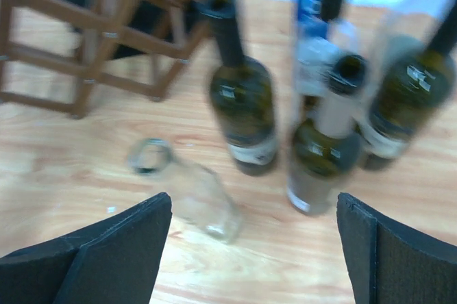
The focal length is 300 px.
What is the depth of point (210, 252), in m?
0.430
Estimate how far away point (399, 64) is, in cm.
29.7
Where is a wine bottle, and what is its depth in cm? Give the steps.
Location: (416, 88)
Opposite edges: (396, 60), (445, 100)
Size in the image = sqrt((445 - 396)^2 + (100 - 60)^2) = 63 px
True size ≈ 6.2 cm
Depth = focal length * true size / size in the image = 300 * 6.2 / 63 = 29.5 cm
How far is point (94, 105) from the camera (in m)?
0.539
